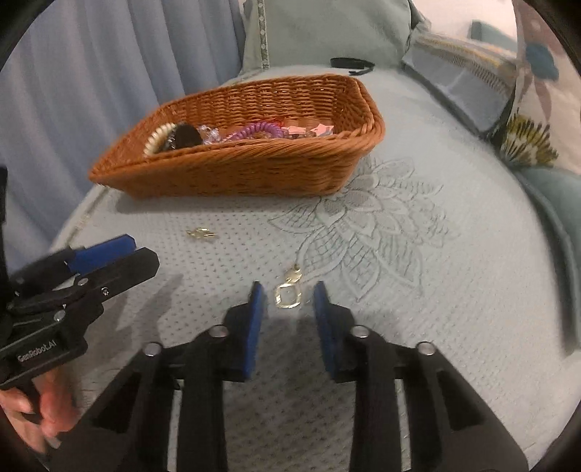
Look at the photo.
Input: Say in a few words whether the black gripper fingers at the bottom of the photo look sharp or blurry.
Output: Somewhat blurry
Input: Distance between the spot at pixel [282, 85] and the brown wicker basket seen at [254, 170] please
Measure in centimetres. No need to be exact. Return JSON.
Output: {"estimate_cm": 17}
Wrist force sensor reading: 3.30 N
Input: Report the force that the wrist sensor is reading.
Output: 3.30 N
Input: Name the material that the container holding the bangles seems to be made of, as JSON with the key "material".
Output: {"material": "wicker"}
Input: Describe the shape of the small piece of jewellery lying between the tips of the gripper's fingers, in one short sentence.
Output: It is a small open ring or loop with a little piece sticking out at the top.
